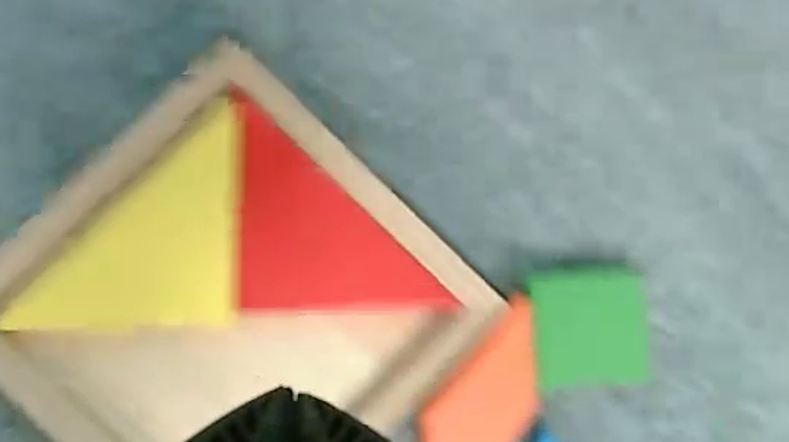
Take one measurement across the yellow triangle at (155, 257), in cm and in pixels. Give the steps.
Real span ≈ 4.8 cm
Endpoints: (108, 208), (221, 324)
Apparent span = √((221 − 108)² + (324 − 208)²) = 162 px
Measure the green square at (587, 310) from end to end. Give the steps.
Real span ≈ 3.5 cm
Endpoints: (584, 267), (594, 383)
Apparent span = √((594 − 584)² + (383 − 267)²) = 116 px
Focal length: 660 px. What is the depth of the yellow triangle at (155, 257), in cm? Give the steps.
Distance from the camera = focal length × real span ÷ apparent span = 660 × 4.8 ÷ 162 = 19.6 cm
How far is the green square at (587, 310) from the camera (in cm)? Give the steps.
Distance from the camera = focal length × real span ÷ apparent span = 660 × 3.5 ÷ 116 = 19.9 cm
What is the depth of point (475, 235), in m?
0.208
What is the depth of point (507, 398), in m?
0.197
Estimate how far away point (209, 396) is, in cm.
20.0
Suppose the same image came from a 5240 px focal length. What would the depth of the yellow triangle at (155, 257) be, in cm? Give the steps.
Distance from the camera = focal length × real span ÷ apparent span = 5240 × 4.8 ÷ 162 = 155.3 cm
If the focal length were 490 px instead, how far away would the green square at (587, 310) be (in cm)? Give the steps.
Distance from the camera = focal length × real span ÷ apparent span = 490 × 3.5 ÷ 116 = 14.8 cm
